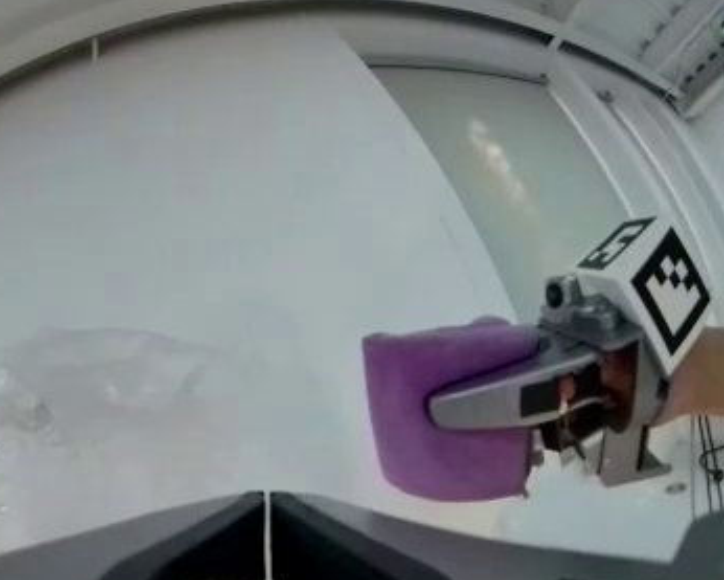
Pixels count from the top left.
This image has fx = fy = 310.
quick q: the point at (57, 206) under 33cm from the cam? True or false? False
Compare the depth of the point at (373, 103) and the point at (97, 484). Which is farther? Answer in a sentence. The point at (373, 103) is further away.
Depth-wise, which is further back, the point at (72, 227) or the point at (231, 472)? Answer in a sentence. The point at (72, 227) is the farther one.
Give me the depth of the point at (178, 457). Answer in a sentence. It's 50.6cm away.
i need the depth for the point at (312, 124)
Answer in a sentence. I'd estimate 98.5cm.
Can you estimate how far the point at (373, 103) is from the point at (97, 484)? Tell me briefly. Roughly 141.3cm in a straight line.
